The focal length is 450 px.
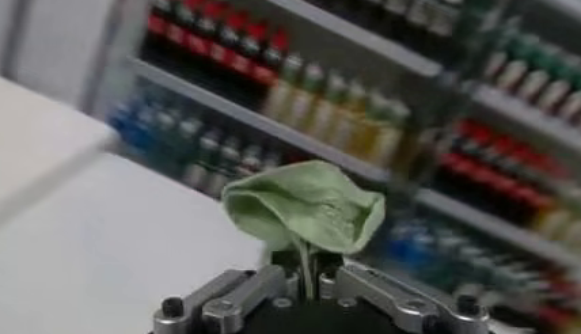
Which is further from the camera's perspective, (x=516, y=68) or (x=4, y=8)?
(x=4, y=8)

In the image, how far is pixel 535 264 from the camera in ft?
5.37

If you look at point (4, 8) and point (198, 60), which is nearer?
point (198, 60)

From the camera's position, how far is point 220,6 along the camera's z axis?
54.31 inches

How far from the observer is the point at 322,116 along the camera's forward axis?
136.2 cm

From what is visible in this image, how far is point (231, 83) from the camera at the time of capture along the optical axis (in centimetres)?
134.2

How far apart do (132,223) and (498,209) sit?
51.64 inches

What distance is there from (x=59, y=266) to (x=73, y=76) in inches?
72.01

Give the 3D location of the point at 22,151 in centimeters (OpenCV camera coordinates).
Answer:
(-30.8, -1.8, 50.2)

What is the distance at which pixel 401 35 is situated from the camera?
1.34 metres

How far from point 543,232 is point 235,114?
106.4cm

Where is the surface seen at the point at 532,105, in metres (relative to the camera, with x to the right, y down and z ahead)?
(0.757, -0.194, 1.392)

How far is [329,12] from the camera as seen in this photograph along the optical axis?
1.25 metres

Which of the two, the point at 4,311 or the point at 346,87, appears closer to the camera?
the point at 4,311

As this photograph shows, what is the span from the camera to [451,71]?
4.143 feet

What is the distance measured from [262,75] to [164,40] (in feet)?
1.00

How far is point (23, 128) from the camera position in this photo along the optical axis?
545 millimetres

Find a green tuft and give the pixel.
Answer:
[303,205]
